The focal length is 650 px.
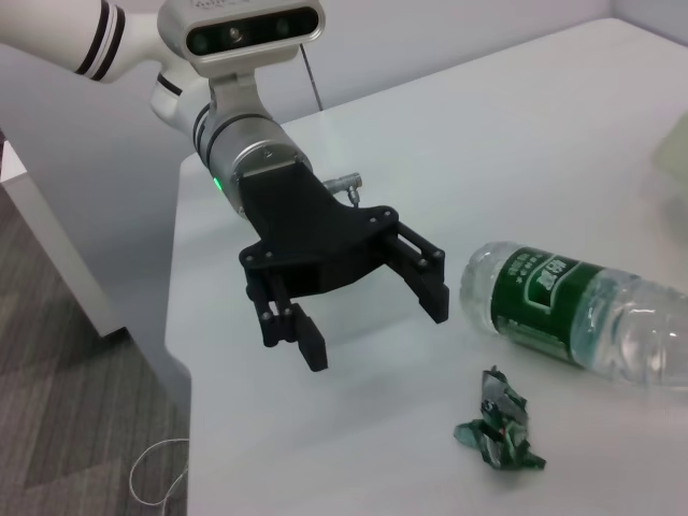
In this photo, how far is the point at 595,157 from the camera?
0.591 m

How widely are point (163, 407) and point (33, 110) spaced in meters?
0.992

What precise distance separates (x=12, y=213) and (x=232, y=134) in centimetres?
290.8

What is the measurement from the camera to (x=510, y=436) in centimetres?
33.2

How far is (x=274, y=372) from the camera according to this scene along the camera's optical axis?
46.9 centimetres

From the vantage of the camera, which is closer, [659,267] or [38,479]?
[659,267]

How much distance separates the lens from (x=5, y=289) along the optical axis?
92.91 inches

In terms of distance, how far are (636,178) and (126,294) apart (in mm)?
736

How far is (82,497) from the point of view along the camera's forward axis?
1.459 meters

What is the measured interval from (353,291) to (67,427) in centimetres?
140.8

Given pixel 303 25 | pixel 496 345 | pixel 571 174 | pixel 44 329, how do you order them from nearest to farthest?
pixel 303 25 → pixel 496 345 → pixel 571 174 → pixel 44 329

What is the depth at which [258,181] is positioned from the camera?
1.284ft

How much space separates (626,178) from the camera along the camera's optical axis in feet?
1.802

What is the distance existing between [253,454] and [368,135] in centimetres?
44.5

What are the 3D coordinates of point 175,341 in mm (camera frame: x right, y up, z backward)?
(-143, -66, -531)

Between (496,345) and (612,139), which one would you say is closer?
(496,345)

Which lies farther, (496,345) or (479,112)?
(479,112)

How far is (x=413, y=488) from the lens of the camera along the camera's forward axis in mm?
362

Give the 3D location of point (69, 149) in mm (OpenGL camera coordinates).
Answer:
(-365, 142, -850)

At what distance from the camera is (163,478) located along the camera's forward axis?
1443mm

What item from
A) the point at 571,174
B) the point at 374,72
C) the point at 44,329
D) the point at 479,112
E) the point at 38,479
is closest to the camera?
the point at 571,174

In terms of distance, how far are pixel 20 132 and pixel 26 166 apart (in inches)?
1.87

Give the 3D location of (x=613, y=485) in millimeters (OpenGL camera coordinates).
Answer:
(133, -114, -333)
